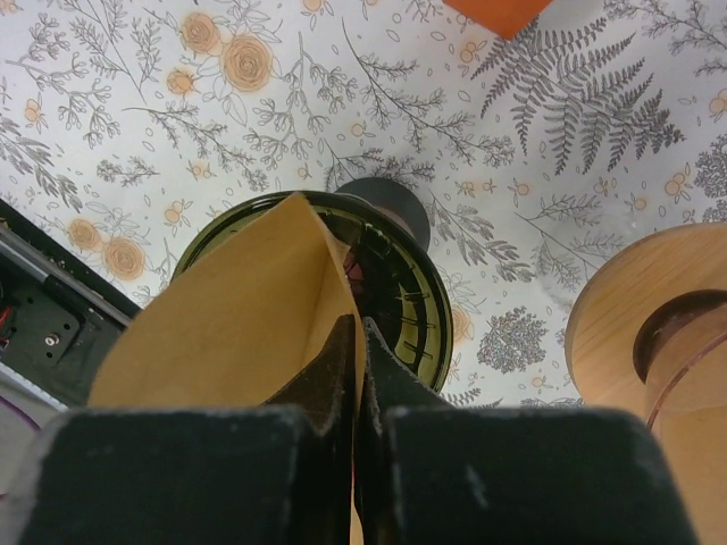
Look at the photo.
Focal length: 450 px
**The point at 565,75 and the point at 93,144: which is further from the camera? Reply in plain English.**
Seen from the camera, of the point at 565,75 and the point at 93,144 the further one is the point at 93,144.

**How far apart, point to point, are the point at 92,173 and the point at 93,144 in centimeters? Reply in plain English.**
The Euclidean distance from the point at 92,173 to the point at 93,144 measures 2.4cm.

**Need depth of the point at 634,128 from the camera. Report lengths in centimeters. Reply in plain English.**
In camera coordinates, the point at 634,128 has a depth of 31.9cm.

